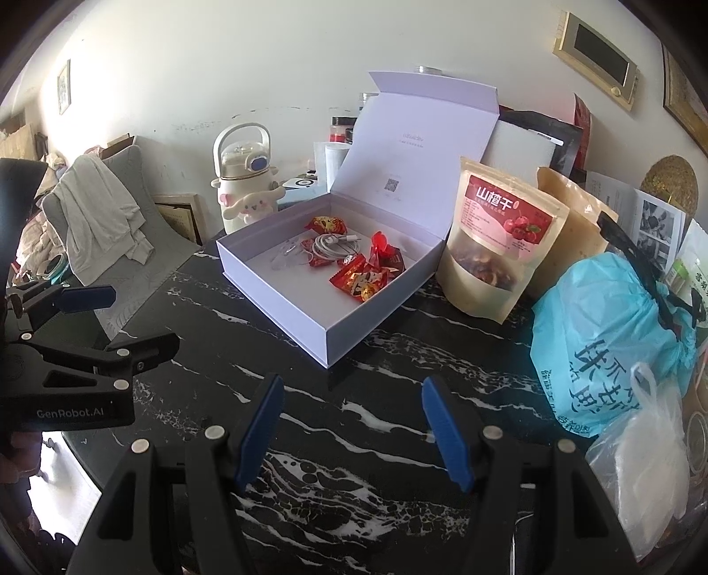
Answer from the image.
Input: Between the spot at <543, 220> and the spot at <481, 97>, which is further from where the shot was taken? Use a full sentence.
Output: Of the spot at <481, 97> and the spot at <543, 220>, the more remote from the camera is the spot at <481, 97>.
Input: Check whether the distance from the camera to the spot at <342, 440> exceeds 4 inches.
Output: Yes
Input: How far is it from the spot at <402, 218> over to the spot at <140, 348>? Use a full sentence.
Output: The distance separating the spot at <402, 218> and the spot at <140, 348> is roughly 14.3 inches.
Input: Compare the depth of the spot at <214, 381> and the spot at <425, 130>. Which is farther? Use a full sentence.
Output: In this photo, of the spot at <214, 381> and the spot at <425, 130>, the more distant one is the spot at <425, 130>.
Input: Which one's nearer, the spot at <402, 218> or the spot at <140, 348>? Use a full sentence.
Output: For the spot at <402, 218> versus the spot at <140, 348>, closer to the camera is the spot at <140, 348>.
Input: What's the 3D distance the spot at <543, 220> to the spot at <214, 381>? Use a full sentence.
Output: Taking depth into account, the spot at <543, 220> and the spot at <214, 381> are 15.3 inches apart.
